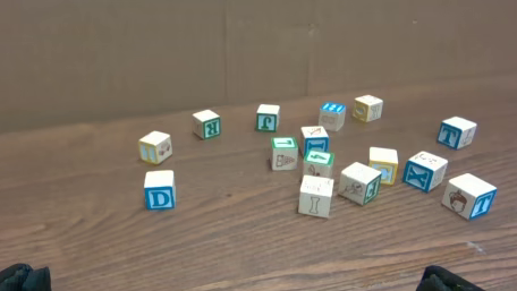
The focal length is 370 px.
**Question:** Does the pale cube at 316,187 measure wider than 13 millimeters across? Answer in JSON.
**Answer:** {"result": true}

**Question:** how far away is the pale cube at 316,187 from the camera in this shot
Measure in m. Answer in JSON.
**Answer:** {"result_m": 0.369}

